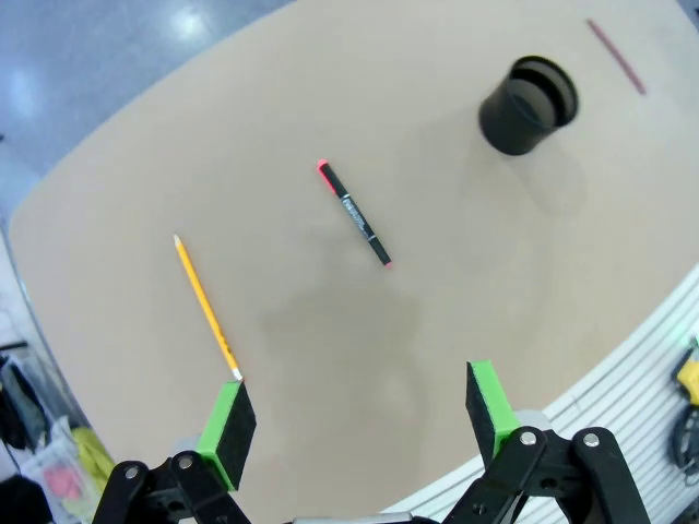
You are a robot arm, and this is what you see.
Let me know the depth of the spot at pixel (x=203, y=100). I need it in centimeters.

42.8 cm.

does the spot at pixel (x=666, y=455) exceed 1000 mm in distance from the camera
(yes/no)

No.

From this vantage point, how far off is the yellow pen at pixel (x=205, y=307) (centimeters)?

42.0 cm.

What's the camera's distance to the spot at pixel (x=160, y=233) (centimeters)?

42.6 cm.

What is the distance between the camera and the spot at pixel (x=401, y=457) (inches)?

16.7 in.

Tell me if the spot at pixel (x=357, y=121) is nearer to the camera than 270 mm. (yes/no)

No.

